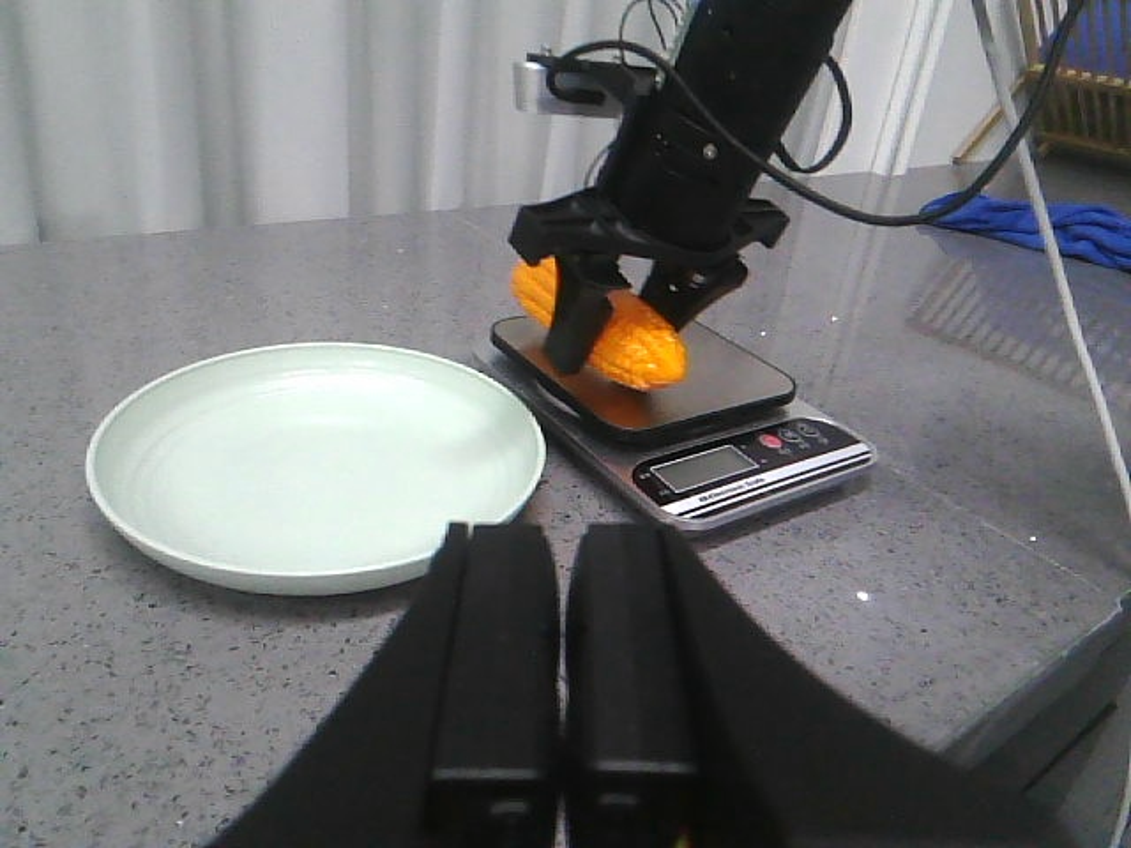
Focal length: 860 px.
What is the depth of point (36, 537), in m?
0.357
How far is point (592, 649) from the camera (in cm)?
9.1
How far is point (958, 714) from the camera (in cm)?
32.1
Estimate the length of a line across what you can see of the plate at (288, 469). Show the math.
Real size ≈ 18.9 cm
Edges: (87, 469), (541, 469)
Size in the image = 541 − 87 = 454 px
